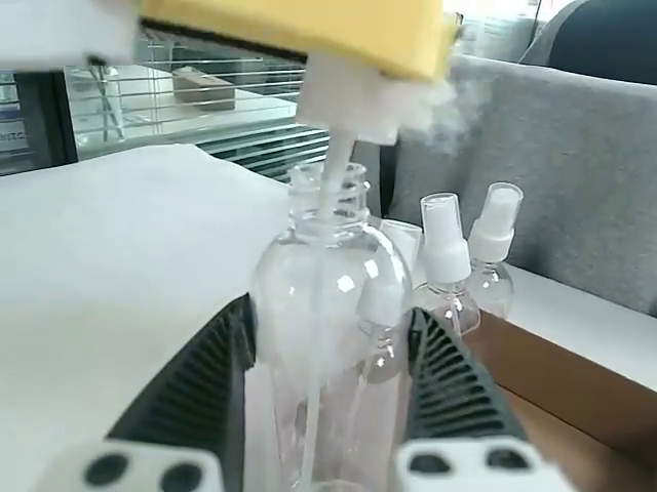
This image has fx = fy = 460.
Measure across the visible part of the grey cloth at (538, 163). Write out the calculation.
Real size ~ 19.2 cm
Edge pixels: (521, 267), (555, 71)
Size in pixels = sqrt((555 - 521)**2 + (267 - 71)**2) = 199 px
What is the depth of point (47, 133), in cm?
60.8
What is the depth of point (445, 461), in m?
0.074
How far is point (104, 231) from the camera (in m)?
0.454
